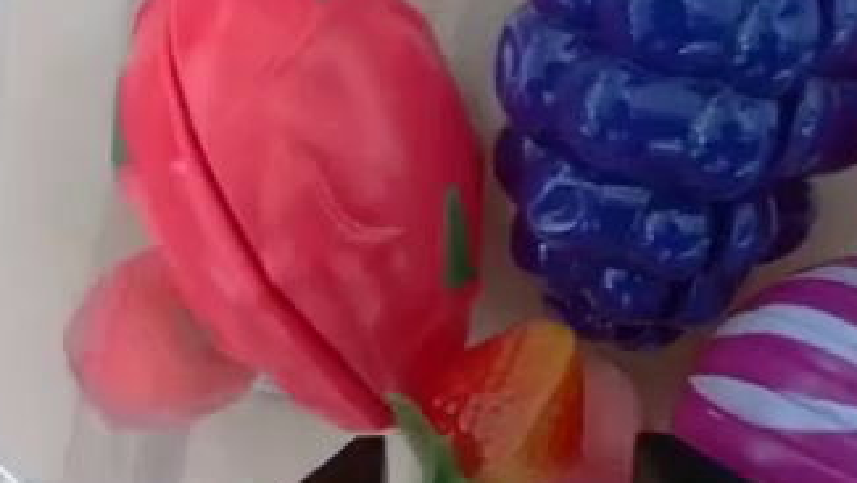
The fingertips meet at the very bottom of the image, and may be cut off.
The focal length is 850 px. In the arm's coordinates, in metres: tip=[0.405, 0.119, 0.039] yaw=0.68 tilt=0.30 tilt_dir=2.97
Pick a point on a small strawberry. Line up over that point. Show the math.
Small strawberry: pixel (507, 402)
Where the gripper would land: (509, 469)
Error right in the picture: about 0.001 m
Error up in the picture: about 0.009 m
Picture right, in the arm's axes = (cos(yaw), sin(yaw)) = (cos(0.68), sin(0.68)) = (0.778, 0.629)
Picture up, in the arm's axes = (-sin(yaw), cos(yaw)) = (-0.629, 0.778)
Move = error right * picture right + error up * picture up = 0.001 * (0.778, 0.629) + 0.009 * (-0.629, 0.778) = (-0.005, 0.008) m
Target = tip + move = (0.405, 0.119) + (-0.005, 0.008) = (0.400, 0.127) m
Length of the move = sqrt((-0.005)^2 + 0.008^2) = 0.009 m
Lined up before moving (within 0.02 m)? 0.009 < 0.02, so yes
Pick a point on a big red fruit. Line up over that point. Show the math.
Big red fruit: pixel (291, 164)
Where the gripper would land: (509, 469)
Error right in the picture: about -0.026 m
Error up in the picture: about 0.038 m
Picture right, in the arm's axes = (cos(yaw), sin(yaw)) = (cos(0.68), sin(0.68)) = (0.778, 0.629)
Picture up, in the arm's axes = (-sin(yaw), cos(yaw)) = (-0.629, 0.778)
Move = error right * picture right + error up * picture up = -0.026 * (0.778, 0.629) + 0.038 * (-0.629, 0.778) = (-0.044, 0.013) m
Target = tip + move = (0.405, 0.119) + (-0.044, 0.013) = (0.361, 0.132) m
Length of the move = sqrt((-0.044)^2 + 0.013^2) = 0.046 m
Lined up before moving (within 0.02 m)? 0.046 >= 0.02, so no
